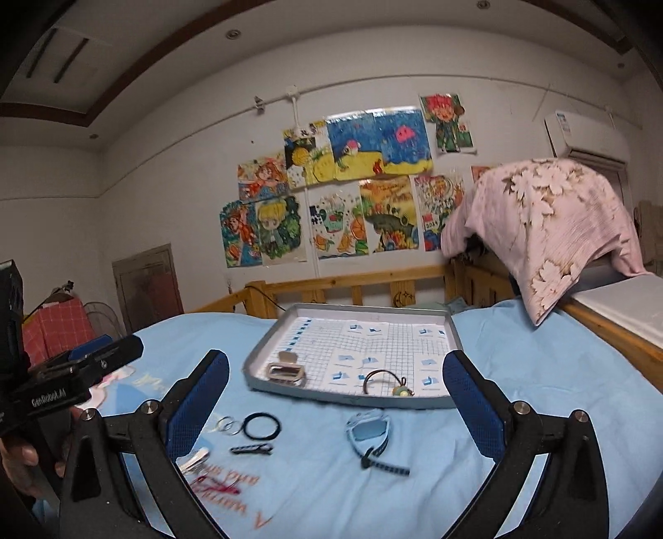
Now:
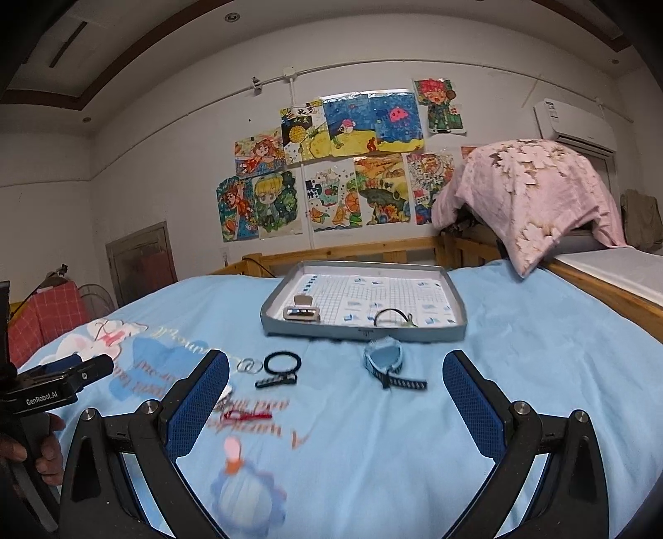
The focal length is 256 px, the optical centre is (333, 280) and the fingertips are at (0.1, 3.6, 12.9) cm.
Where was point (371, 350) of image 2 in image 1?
[354, 425]
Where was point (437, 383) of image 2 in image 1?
[422, 469]
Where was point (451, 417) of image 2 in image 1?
[425, 518]
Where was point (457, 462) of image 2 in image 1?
out of view
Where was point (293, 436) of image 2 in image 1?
[257, 517]
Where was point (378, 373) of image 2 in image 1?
[358, 453]
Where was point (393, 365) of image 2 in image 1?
[375, 446]
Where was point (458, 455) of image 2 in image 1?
out of view
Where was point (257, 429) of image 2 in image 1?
[224, 503]
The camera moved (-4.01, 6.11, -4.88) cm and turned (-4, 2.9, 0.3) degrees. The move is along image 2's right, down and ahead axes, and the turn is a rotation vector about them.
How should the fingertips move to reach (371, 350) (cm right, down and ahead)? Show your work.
In image 1: (354, 425)
Lens distortion: too large to triangulate
Depth by eye: about 34.1 cm
Right of the camera: about 5.3 cm
Down from the camera: about 9.8 cm
From the fingertips = (right, down, depth) - fingertips = (5.3, 9.8, 34.1) - (0.1, 3.6, 12.9) = (5.2, 6.2, 21.2) cm
Between the fingers? no
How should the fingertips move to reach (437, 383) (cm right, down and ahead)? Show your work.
In image 1: (422, 469)
Lens distortion: too large to triangulate
Depth by eye: about 27.0 cm
Right of the camera: about 12.5 cm
Down from the camera: about 12.3 cm
From the fingertips = (right, down, depth) - fingertips = (12.5, 12.3, 27.0) - (0.1, 3.6, 12.9) = (12.4, 8.7, 14.1) cm
Between the fingers? no
